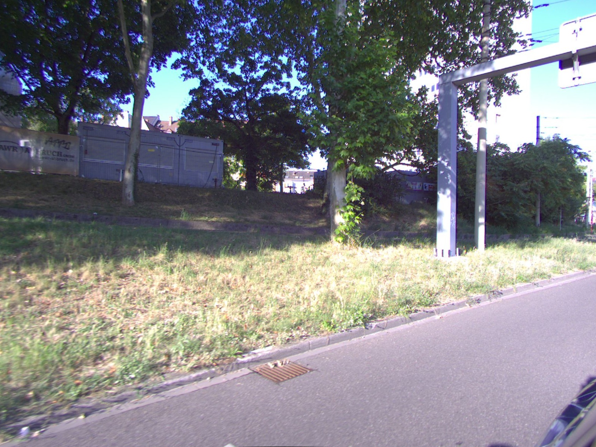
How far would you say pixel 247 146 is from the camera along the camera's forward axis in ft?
72.3

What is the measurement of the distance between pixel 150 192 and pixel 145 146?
3544 millimetres

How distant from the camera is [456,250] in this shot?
43.0ft

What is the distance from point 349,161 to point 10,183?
519 inches

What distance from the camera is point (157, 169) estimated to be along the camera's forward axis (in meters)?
19.3

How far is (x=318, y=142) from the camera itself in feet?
33.1

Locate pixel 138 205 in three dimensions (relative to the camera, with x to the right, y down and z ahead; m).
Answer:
(-6.58, -0.73, 14.91)

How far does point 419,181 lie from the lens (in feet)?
97.3

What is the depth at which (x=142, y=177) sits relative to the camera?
611 inches

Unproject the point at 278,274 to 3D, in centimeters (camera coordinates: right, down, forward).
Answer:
(-41, 102, 774)

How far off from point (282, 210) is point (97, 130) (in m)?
10.0

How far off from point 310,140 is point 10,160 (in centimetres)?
1367

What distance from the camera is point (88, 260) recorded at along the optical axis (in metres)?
6.95

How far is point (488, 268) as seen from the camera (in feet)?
31.9

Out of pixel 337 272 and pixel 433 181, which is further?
pixel 433 181

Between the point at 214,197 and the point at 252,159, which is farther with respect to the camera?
the point at 252,159

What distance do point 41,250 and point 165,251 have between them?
2.32 meters

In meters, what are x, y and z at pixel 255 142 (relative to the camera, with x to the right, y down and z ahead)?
(-2.74, -4.98, 23.60)

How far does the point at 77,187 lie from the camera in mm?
15179

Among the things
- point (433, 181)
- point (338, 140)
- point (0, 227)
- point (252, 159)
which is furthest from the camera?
point (433, 181)

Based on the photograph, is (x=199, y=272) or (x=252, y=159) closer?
(x=199, y=272)

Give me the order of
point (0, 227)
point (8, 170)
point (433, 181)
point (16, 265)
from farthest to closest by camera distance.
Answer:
point (433, 181)
point (8, 170)
point (0, 227)
point (16, 265)

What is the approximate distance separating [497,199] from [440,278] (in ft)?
75.9
